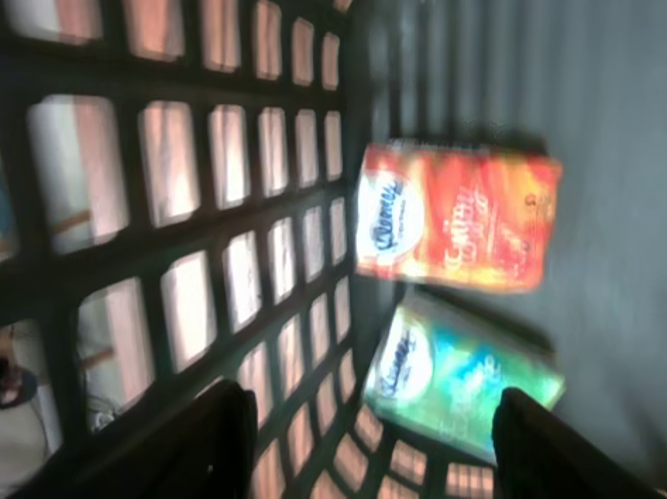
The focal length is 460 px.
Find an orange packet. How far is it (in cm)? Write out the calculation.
Pixel: (456, 205)
Endpoints: (358, 207), (551, 226)
Span in the image = √((551 - 358)² + (226 - 207)²) = 194 px
Physical span ≈ 7.5 cm
Distance = focal length · physical span / span in the image = 460 · 7.5 / 194 = 17.8 cm
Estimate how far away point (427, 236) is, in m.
0.18
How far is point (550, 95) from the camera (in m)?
0.18
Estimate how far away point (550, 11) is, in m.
0.18
